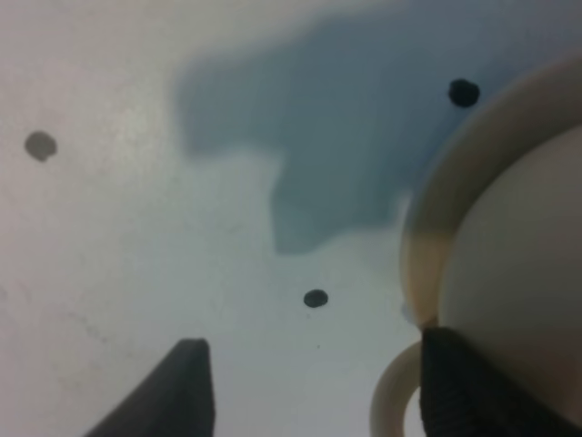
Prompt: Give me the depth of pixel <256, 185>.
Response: 143 mm

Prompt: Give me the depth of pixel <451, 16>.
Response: 125 mm

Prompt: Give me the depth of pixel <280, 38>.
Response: 127 mm

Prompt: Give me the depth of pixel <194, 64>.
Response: 129 mm

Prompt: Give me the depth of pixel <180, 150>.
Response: 139 mm

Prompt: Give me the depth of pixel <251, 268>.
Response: 155 mm

